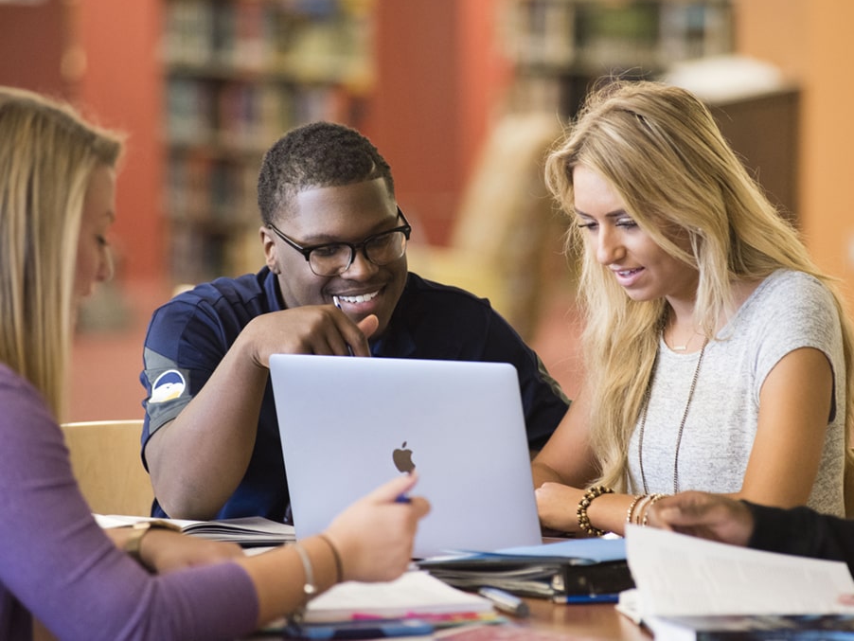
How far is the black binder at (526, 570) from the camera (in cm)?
407.5
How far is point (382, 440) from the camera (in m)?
4.15
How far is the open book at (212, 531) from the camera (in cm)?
429.2
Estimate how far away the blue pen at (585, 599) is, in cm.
405.9
